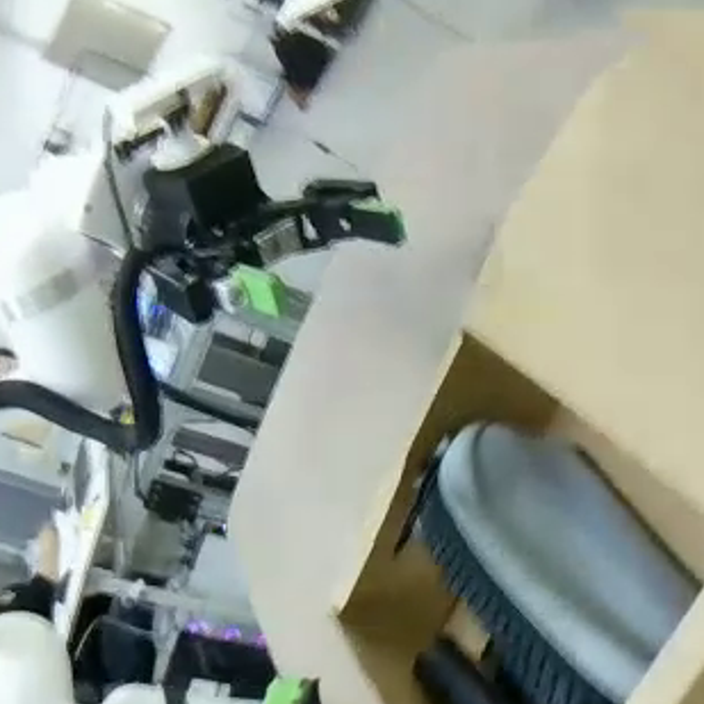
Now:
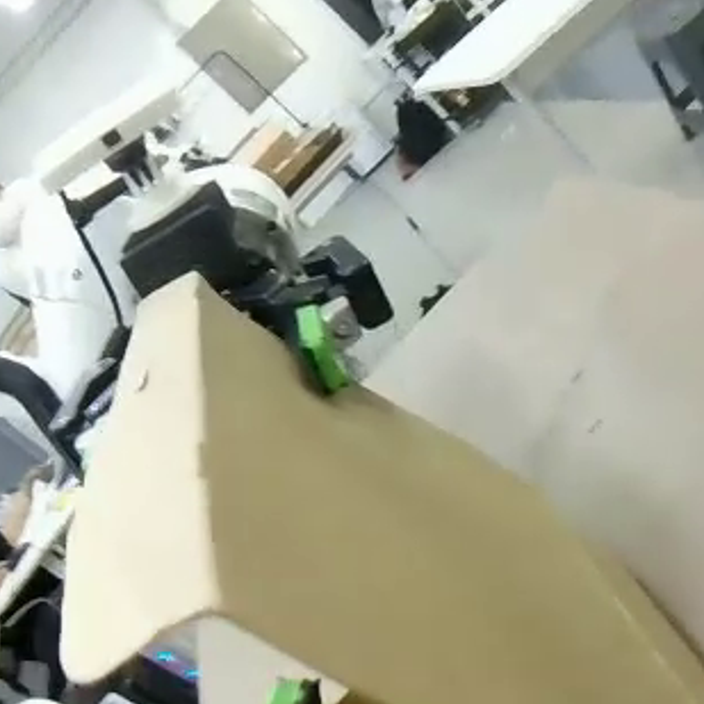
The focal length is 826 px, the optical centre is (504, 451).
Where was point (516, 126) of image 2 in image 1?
[387, 24]
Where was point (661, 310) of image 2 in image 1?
[546, 153]
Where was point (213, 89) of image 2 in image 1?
[92, 88]
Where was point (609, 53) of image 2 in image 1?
out of view
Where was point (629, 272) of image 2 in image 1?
[511, 128]
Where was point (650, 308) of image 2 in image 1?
[536, 154]
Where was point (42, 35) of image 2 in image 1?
out of view
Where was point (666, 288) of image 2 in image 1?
[545, 131]
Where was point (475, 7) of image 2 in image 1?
out of view
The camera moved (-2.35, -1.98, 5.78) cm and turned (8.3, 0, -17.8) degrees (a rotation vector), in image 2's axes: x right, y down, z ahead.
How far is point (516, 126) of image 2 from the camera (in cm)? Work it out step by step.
Match in image 1: (387, 24)
Lens distortion: too large to triangulate
Estimated depth ≈ 386.9 cm
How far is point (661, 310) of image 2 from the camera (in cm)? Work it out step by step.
Match in image 1: (546, 153)
Lens distortion: too large to triangulate
Estimated depth ≈ 56.2 cm
